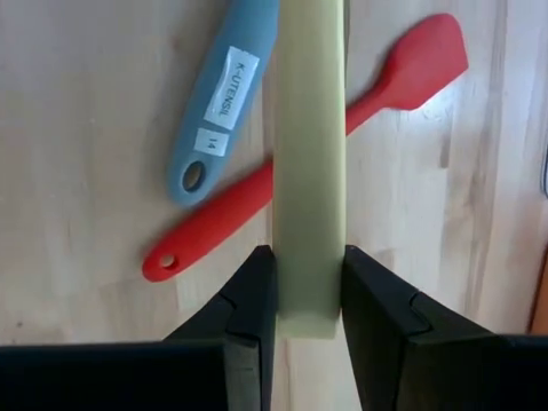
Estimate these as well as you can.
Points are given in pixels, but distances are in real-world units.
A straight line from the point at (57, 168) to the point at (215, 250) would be 6.8 centimeters long.
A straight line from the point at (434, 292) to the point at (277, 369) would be 12.5 centimeters long.
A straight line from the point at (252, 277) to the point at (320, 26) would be 6.4 centimeters long.
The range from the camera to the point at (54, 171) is 12.5 centimeters.
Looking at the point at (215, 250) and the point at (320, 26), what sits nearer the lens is the point at (320, 26).
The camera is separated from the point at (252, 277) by 8.3 centimeters.
